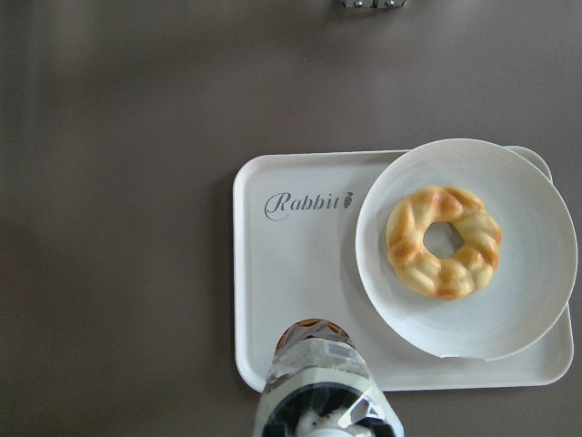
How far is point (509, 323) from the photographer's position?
1.274ft

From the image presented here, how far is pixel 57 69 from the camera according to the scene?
0.443m

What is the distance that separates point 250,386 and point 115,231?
0.198 meters

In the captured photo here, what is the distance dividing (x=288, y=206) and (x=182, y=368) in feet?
0.603

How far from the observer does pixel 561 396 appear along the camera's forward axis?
0.387m

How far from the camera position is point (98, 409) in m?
0.390

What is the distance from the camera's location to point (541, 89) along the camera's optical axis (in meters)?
0.432

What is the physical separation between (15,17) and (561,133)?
0.589 meters

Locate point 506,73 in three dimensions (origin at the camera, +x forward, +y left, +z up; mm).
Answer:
(435, -223, 149)

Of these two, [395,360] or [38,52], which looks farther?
[38,52]

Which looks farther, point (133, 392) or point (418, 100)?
point (418, 100)

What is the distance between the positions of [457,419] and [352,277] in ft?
0.524

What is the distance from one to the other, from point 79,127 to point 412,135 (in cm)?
34.1

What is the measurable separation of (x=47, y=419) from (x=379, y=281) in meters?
0.335

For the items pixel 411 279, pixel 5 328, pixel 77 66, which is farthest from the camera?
pixel 77 66

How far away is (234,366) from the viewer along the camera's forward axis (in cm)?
39.5

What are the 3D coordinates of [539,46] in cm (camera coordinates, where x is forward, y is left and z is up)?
(43.9, -26.0, 17.9)

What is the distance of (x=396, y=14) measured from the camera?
17.61 inches

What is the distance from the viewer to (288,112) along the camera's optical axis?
43.3cm

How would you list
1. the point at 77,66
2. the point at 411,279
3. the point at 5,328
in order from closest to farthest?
the point at 411,279 → the point at 5,328 → the point at 77,66

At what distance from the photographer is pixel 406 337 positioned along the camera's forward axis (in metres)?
0.373

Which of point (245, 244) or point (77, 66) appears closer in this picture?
point (245, 244)

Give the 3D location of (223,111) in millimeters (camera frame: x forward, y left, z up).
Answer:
(434, 71, 109)
